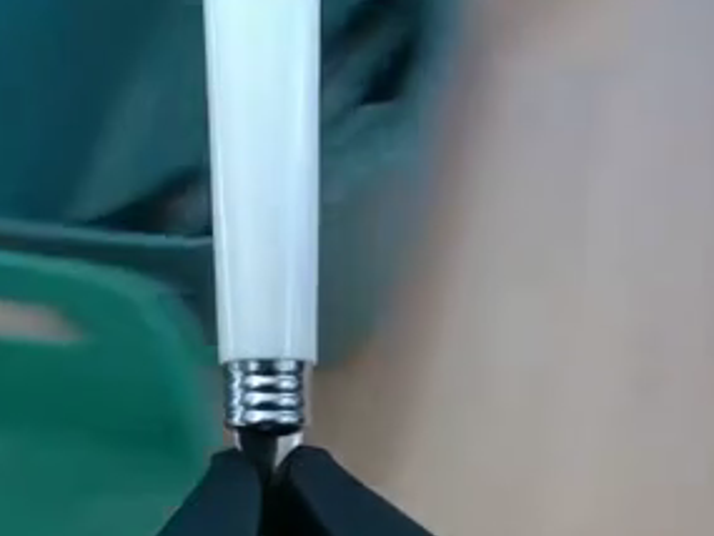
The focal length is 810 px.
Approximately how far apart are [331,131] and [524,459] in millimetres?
169

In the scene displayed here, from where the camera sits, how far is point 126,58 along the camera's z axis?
1.332 ft

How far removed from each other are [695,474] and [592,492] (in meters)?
0.031

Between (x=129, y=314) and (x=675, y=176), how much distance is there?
22.4 centimetres

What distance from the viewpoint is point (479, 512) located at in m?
0.280

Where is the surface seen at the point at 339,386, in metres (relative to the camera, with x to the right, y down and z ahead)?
(-0.008, 0.045, 0.311)

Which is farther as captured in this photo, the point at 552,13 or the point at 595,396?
the point at 552,13

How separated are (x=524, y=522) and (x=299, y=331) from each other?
0.641 ft

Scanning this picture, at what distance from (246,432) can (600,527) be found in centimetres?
20.1

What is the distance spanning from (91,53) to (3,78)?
0.067 meters

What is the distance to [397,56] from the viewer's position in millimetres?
392

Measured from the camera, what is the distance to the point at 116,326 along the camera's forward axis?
0.734 ft

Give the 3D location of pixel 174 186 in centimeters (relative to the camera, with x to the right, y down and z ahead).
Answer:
(-8.4, -3.7, 36.8)

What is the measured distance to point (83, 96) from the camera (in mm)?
373

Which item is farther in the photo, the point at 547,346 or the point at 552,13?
the point at 552,13

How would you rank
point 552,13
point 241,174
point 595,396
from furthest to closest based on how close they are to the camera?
1. point 552,13
2. point 595,396
3. point 241,174

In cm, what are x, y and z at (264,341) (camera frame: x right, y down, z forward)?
(-1.2, 1.0, 10.6)

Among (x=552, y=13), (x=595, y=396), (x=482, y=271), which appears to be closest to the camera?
(x=595, y=396)

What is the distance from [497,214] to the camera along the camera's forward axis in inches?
13.49

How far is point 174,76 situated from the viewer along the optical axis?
0.409 metres

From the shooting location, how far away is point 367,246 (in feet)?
1.124

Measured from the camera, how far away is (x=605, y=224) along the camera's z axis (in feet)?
1.094

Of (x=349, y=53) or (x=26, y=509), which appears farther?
(x=349, y=53)
